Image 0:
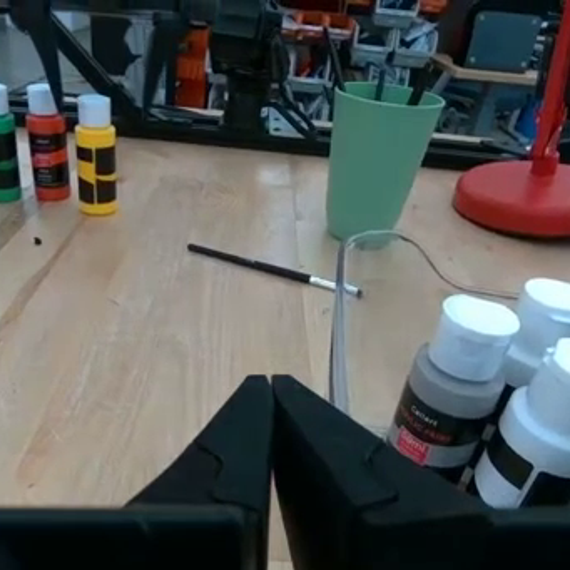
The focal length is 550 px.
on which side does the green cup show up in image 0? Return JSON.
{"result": "right"}

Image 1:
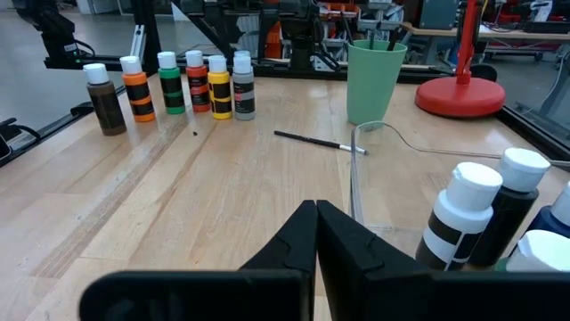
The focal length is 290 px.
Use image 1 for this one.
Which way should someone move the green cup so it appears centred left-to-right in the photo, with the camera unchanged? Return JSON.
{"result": "left"}

